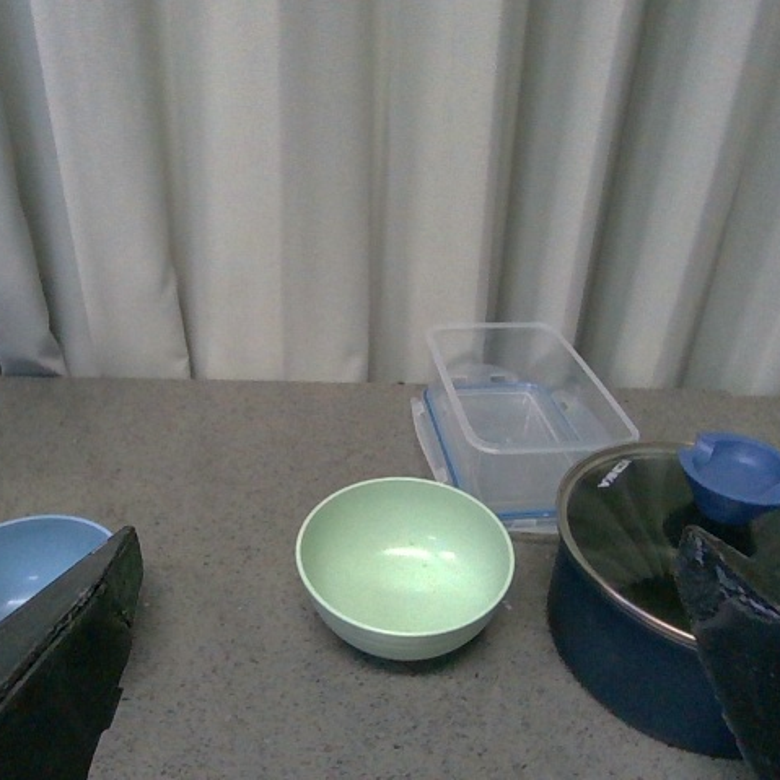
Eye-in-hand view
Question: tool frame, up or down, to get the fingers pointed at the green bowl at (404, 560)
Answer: Down.

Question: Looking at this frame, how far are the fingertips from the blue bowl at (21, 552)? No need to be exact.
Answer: 16 in.

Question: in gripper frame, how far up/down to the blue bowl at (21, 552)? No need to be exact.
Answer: Down by 9 in.

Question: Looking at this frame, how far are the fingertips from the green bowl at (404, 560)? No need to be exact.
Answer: 15 in.

